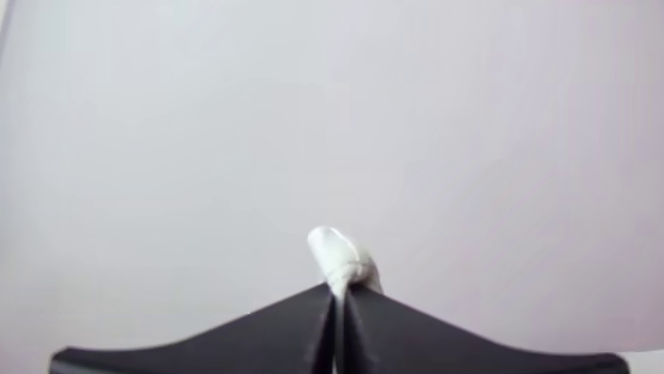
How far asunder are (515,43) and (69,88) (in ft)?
2.480

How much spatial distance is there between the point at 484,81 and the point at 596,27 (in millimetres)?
260

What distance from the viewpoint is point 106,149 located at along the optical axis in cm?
61.9

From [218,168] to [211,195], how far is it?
0.044 metres

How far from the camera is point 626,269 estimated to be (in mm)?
679

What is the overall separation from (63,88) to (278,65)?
1.277 feet

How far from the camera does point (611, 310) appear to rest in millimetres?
694

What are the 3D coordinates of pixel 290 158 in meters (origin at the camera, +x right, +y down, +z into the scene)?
(-0.063, -0.044, 0.628)

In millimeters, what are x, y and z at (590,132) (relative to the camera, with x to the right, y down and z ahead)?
(454, -95, 628)

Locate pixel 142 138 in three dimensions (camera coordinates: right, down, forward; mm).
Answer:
(-304, -76, 617)

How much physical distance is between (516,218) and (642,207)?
30.5 cm

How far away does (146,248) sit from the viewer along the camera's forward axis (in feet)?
2.124

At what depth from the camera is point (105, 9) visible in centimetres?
58.3

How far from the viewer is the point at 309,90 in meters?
0.613

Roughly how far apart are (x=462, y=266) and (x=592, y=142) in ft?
1.063

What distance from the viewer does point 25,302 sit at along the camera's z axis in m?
0.666

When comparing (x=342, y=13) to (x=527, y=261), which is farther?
(x=527, y=261)

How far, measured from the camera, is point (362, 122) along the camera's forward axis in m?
0.622

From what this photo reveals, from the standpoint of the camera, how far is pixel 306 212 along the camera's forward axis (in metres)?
0.642
